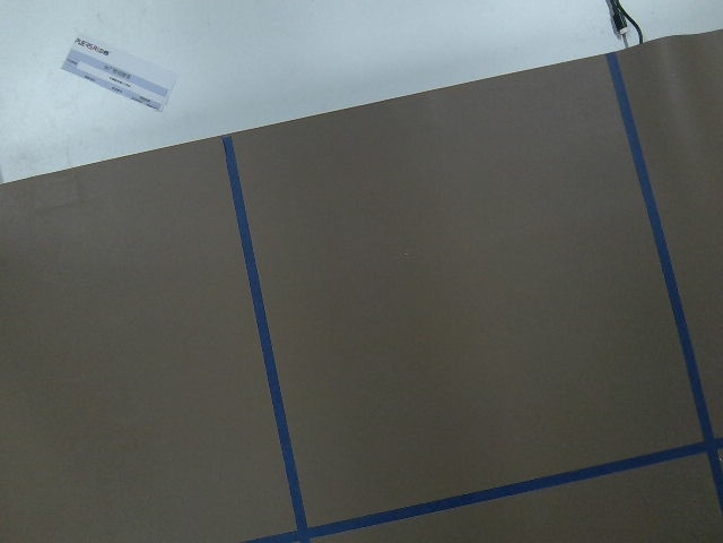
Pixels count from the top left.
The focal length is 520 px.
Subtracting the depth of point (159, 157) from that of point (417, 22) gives 116mm.
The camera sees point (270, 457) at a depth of 510mm.
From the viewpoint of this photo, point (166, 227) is 528mm away.
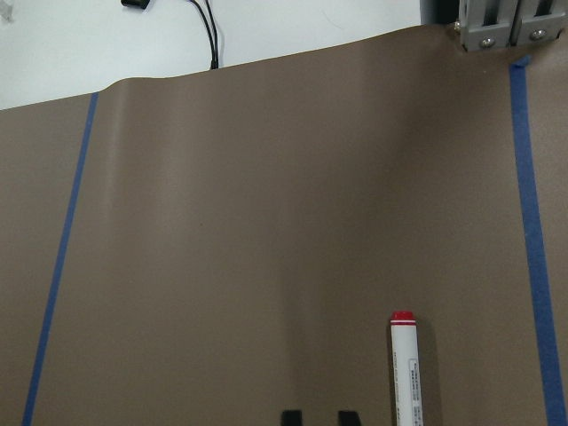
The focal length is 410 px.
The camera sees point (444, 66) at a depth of 315mm.
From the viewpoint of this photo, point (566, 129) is 274mm away.
